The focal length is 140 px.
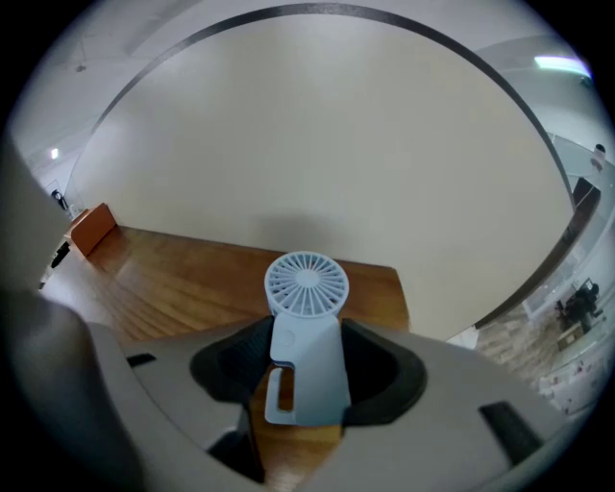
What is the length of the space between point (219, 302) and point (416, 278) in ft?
0.900

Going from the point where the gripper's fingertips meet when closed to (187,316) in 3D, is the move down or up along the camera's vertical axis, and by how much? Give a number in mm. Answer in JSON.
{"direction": "down", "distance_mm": 19}

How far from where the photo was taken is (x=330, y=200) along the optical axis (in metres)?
0.143

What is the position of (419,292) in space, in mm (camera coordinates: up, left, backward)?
(-81, -198, -219)

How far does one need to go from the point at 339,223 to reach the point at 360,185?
4.6 centimetres

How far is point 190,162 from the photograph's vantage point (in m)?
0.129

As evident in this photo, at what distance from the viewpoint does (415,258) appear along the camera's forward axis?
0.571 feet

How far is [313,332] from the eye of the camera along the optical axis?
8.9 cm

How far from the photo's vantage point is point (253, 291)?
15.1 centimetres

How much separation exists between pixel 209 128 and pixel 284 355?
0.694 ft

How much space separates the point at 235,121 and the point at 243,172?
0.167 ft

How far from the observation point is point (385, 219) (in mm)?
146

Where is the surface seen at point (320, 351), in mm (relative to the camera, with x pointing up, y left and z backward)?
(-68, -7, -84)

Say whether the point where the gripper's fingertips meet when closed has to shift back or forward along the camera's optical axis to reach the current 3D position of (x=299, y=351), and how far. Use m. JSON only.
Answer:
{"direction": "back", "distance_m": 0.023}

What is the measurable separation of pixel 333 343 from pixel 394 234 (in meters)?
0.134

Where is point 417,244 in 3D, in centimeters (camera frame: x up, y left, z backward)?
(0.4, -13.6, -15.9)

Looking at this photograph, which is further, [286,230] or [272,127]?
[286,230]

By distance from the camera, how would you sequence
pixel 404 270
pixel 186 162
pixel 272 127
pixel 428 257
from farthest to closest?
pixel 404 270 → pixel 428 257 → pixel 186 162 → pixel 272 127

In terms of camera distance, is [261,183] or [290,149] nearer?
[290,149]

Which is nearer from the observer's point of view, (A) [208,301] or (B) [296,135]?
(B) [296,135]

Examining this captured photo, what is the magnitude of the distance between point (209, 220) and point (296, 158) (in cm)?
15.0

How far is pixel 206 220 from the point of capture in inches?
7.06

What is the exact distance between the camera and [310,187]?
0.449 ft

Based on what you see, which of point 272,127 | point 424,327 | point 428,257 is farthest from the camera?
point 424,327

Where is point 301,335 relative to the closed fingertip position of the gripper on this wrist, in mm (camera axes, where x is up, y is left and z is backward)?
(-5, -1, 19)

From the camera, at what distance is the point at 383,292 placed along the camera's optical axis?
16.4 centimetres

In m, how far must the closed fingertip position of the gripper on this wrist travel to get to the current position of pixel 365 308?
0.082
